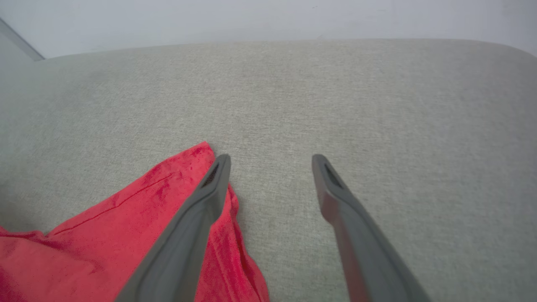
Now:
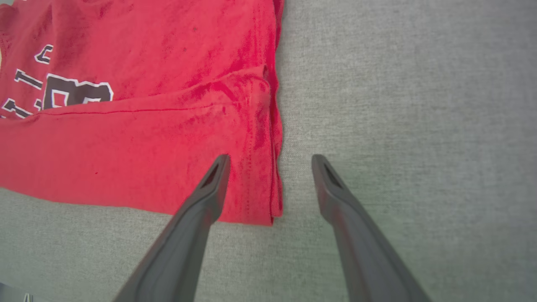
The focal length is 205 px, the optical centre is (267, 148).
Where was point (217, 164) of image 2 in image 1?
on the gripper
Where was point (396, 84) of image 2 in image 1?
hidden
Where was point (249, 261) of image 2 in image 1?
out of view
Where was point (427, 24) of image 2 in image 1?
[389, 216]
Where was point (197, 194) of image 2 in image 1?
on the gripper
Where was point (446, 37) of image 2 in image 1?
[403, 232]
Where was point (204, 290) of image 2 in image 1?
out of view
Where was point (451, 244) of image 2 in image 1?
out of view
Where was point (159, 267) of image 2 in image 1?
on the gripper
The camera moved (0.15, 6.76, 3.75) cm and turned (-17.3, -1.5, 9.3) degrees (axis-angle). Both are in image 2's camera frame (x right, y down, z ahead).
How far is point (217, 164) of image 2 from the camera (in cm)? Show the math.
Same point in image 1: it moves with the camera, so can't triangulate
Depth by eye: about 9.7 cm
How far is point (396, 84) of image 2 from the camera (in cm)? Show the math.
Same point in image 1: hidden, so can't triangulate
Depth by eye: about 12.3 cm
